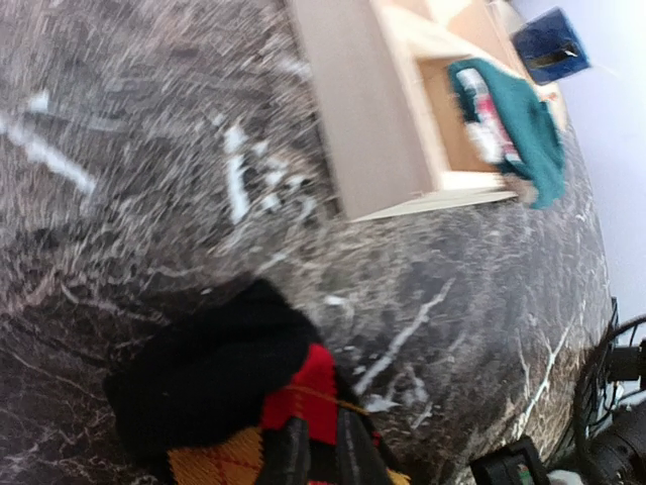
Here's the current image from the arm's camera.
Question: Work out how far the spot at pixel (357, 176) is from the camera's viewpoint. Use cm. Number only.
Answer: 14.2

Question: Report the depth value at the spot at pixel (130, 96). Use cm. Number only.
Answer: 10.9

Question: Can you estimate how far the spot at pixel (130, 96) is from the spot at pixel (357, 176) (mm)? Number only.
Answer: 96

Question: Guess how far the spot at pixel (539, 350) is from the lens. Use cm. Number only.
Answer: 25.9

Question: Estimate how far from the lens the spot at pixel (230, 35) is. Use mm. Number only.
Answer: 137

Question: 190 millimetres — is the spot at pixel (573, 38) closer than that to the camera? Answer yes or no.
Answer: no

